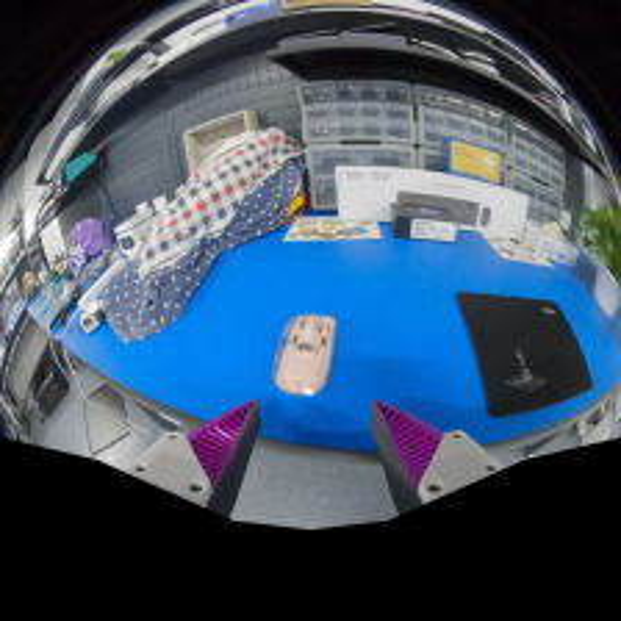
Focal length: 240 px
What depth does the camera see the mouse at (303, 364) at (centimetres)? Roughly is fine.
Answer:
~24 centimetres.
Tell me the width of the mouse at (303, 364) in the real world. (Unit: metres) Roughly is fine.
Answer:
~0.06 metres.
